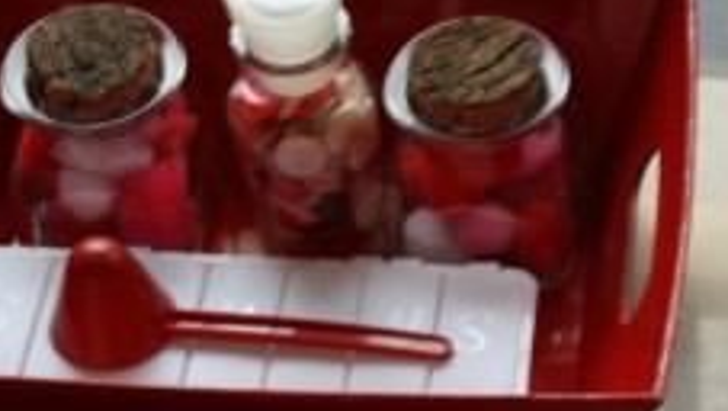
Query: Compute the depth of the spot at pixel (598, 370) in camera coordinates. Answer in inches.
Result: I'd say 34.3 in.
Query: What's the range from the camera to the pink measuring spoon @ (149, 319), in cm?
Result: Roughly 84.1 cm.
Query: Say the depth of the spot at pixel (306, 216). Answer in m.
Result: Approximately 0.874 m.
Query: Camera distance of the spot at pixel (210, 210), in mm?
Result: Around 903 mm.
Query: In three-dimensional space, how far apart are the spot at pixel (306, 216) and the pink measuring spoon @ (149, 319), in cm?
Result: Around 5.9 cm.
